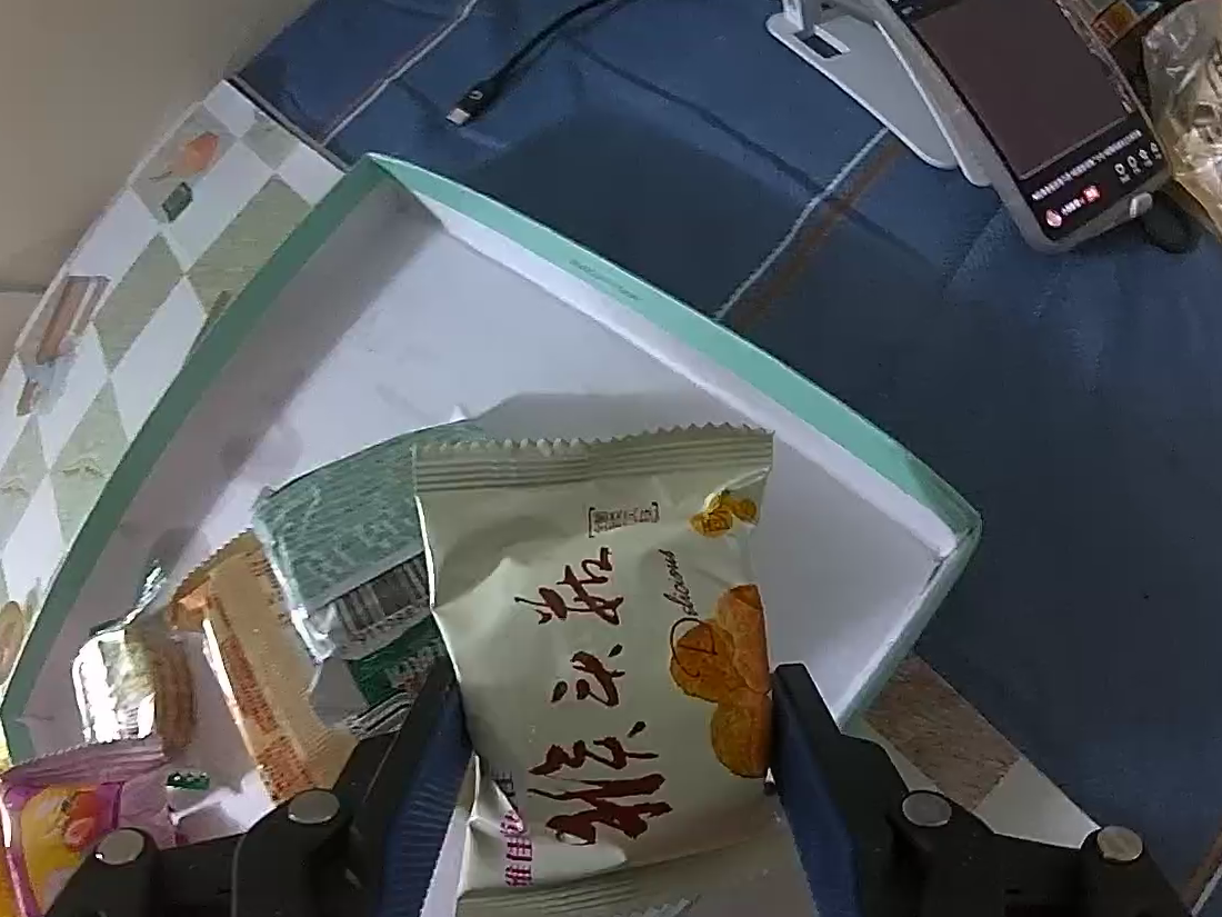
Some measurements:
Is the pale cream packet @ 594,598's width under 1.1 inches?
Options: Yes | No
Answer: No
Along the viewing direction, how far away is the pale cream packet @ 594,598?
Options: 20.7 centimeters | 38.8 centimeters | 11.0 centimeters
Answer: 11.0 centimeters
